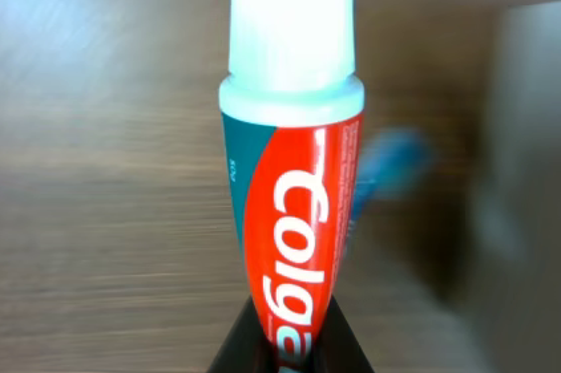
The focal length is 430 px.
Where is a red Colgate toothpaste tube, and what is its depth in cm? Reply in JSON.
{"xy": [290, 92], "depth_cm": 6.0}
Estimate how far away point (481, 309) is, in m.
0.28
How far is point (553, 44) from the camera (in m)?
0.24
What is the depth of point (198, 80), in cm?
22.3
